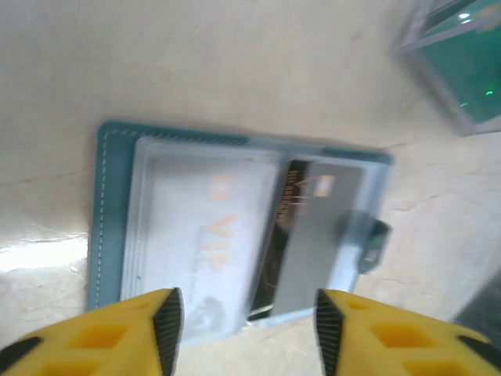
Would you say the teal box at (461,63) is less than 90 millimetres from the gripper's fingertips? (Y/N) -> N
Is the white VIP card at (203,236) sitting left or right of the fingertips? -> left
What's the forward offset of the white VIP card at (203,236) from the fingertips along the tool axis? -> 37 millimetres
